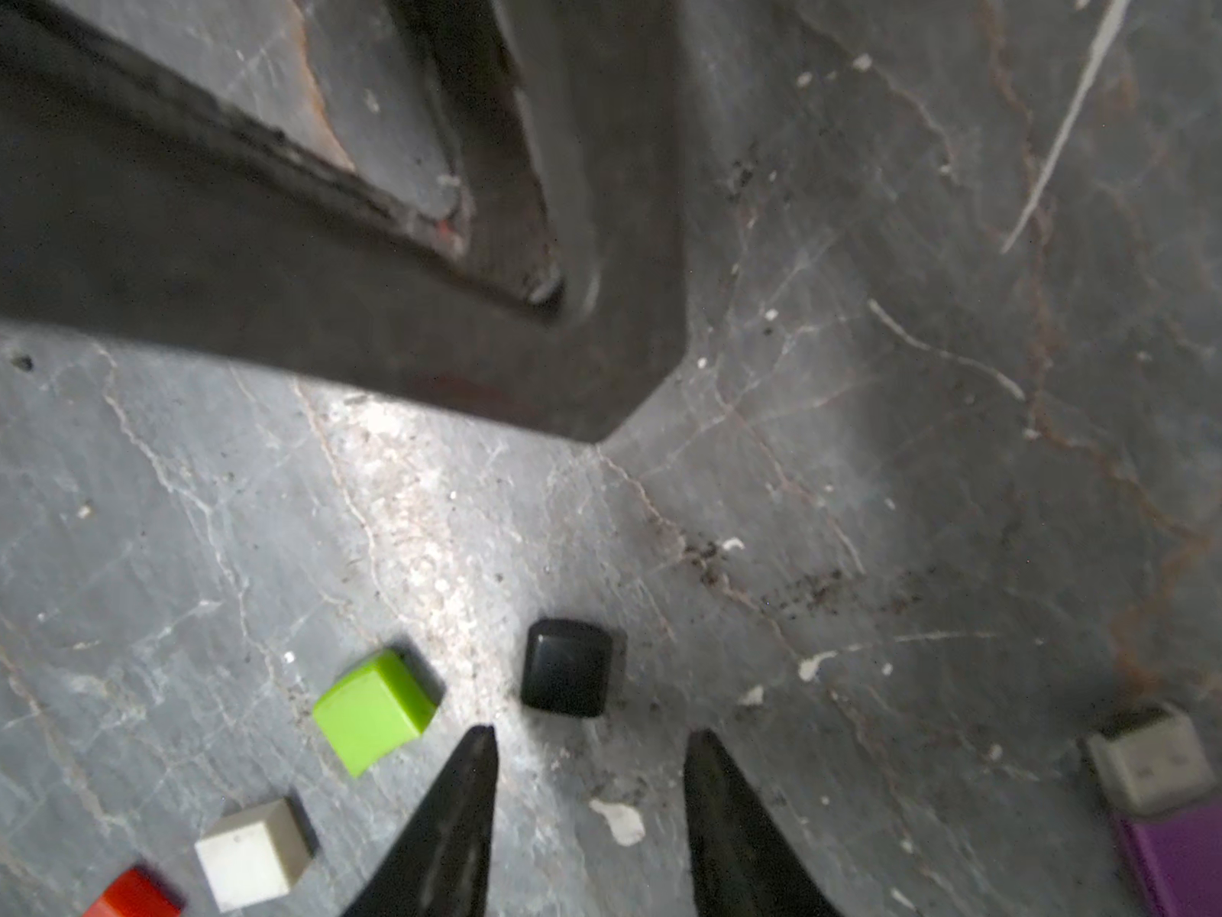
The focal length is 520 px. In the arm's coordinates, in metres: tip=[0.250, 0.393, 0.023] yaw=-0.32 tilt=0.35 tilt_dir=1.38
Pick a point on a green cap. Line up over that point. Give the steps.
Green cap: pixel (374, 711)
Spot straight below the gripper: (605, 713)
Gap right in the image ≈ -0.045 m
Gap up in the image ≈ 0.003 m
Image right, in the arm's axes = (cos(yaw), sin(yaw)) = (cos(-0.32), sin(-0.32)) = (0.949, -0.315)
Image up, in the arm's axes = (-sin(yaw), cos(yaw)) = (0.315, 0.949)
Move = gap right × image right + gap up × image up = -0.045 × (0.949, -0.315) + 0.003 × (0.315, 0.949) = (-0.042, 0.017) m
Target = tip + move = (0.250, 0.393) + (-0.042, 0.017) = (0.208, 0.410) m
Length of the move = √((-0.042)² + 0.017²) = 0.045 m
Lined up to begin with (within 0.02 m)? 0.045 ≥ 0.02, so no
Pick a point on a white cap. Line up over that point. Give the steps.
White cap: pixel (253, 853)
Spot straight below the gripper: (605, 713)
Gap right in the image ≈ -0.075 m
Gap up in the image ≈ -0.030 m
Image right, in the arm's axes = (cos(yaw), sin(yaw)) = (cos(-0.32), sin(-0.32)) = (0.949, -0.315)
Image up, in the arm's axes = (-sin(yaw), cos(yaw)) = (0.315, 0.949)
Move = gap right × image right + gap up × image up = -0.075 × (0.949, -0.315) + (-0.030) × (0.315, 0.949) = (-0.081, -0.005) m
Target = tip + move = (0.250, 0.393) + (-0.081, -0.005) = (0.169, 0.388) m
Length of the move = √((-0.081)² + (-0.005)²) = 0.081 m
Lined up to begin with (within 0.02 m)? 0.081 ≥ 0.02, so no
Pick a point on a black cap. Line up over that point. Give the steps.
Black cap: pixel (569, 667)
Spot straight below the gripper: (605, 713)
Gap right in the image ≈ -0.007 m
Gap up in the image ≈ 0.011 m
Image right, in the arm's axes = (cos(yaw), sin(yaw)) = (cos(-0.32), sin(-0.32)) = (0.949, -0.315)
Image up, in the arm's axes = (-sin(yaw), cos(yaw)) = (0.315, 0.949)
Move = gap right × image right + gap up × image up = -0.007 × (0.949, -0.315) + 0.011 × (0.315, 0.949) = (-0.003, 0.013) m
Target = tip + move = (0.250, 0.393) + (-0.003, 0.013) = (0.247, 0.406) m
Length of the move = √((-0.003)² + 0.013²) = 0.013 m
Lined up to begin with (within 0.02 m)? 0.013 < 0.02, so yes
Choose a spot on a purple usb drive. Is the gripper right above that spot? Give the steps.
Purple usb drive: pixel (1176, 825)
Spot straight below the gripper: (605, 713)
Gap right in the image ≈ 0.106 m
Gap up in the image ≈ -0.010 m
Image right, in the arm's axes = (cos(yaw), sin(yaw)) = (cos(-0.32), sin(-0.32)) = (0.949, -0.315)
Image up, in the arm's axes = (-sin(yaw), cos(yaw)) = (0.315, 0.949)
Move = gap right × image right + gap up × image up = 0.106 × (0.949, -0.315) + (-0.010) × (0.315, 0.949) = (0.097, -0.043) m
Target = tip + move = (0.250, 0.393) + (0.097, -0.043) = (0.347, 0.350) m
Length of the move = √(0.097² + (-0.043)²) = 0.106 m
Lined up (within 0.02 m)? 0.106 ≥ 0.02, so no
